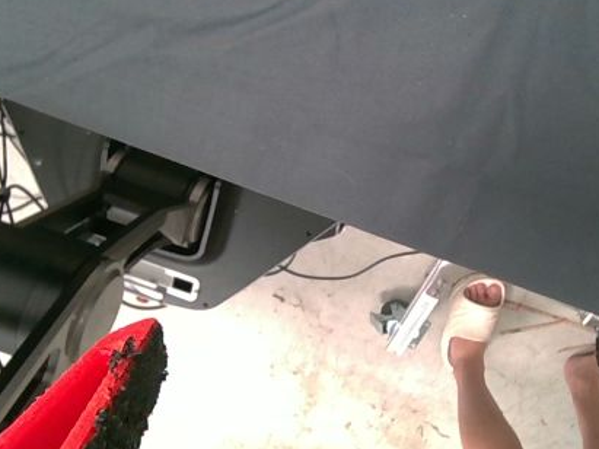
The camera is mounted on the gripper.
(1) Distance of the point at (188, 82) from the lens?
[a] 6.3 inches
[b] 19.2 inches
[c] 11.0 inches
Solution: [c] 11.0 inches
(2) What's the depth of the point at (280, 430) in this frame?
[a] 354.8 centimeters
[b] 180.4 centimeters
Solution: [b] 180.4 centimeters
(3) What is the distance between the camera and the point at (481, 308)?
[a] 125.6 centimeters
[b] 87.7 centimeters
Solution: [a] 125.6 centimeters
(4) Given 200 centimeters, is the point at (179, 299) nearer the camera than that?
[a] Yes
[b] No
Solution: [a] Yes
